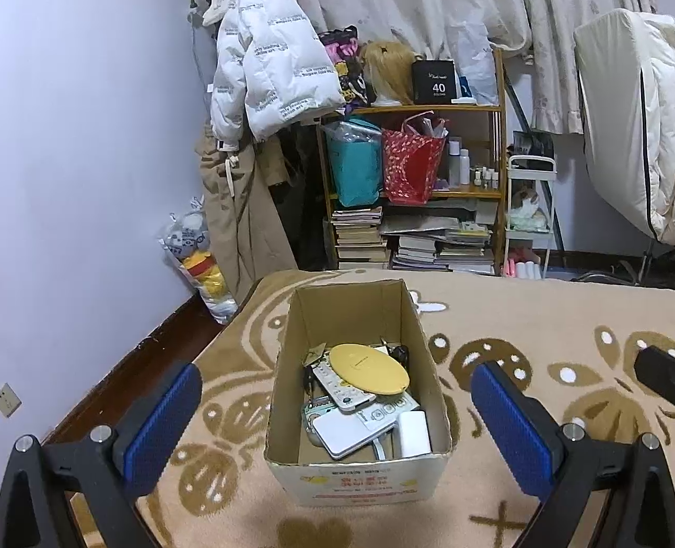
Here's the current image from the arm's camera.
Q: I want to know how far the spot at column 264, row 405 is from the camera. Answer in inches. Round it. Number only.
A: 15
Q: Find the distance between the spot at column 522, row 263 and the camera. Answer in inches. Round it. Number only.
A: 46
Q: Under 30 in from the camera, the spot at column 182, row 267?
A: No
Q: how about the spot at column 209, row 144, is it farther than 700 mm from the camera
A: Yes
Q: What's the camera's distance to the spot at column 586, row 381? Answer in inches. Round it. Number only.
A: 13
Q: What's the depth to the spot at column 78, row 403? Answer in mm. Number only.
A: 778
